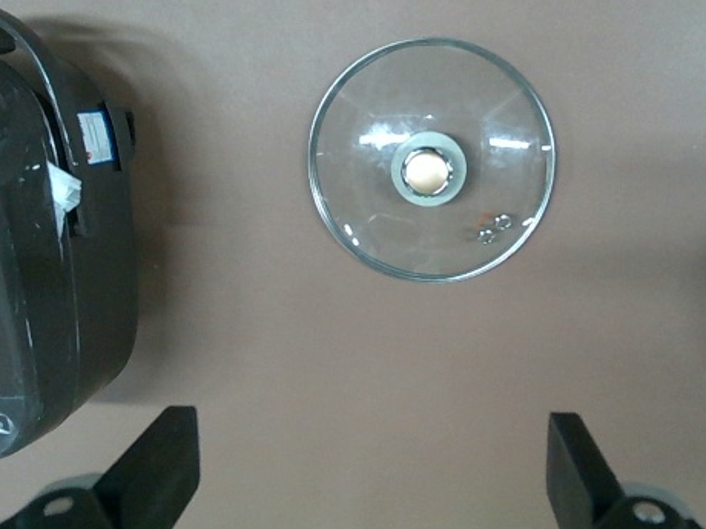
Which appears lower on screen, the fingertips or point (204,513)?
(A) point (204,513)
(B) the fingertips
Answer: (A)
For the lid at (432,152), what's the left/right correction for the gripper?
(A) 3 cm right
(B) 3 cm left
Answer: (A)
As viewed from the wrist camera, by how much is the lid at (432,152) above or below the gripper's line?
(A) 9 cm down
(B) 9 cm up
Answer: (B)
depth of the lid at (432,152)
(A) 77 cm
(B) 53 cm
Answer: (B)
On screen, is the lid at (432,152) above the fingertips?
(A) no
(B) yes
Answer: (B)
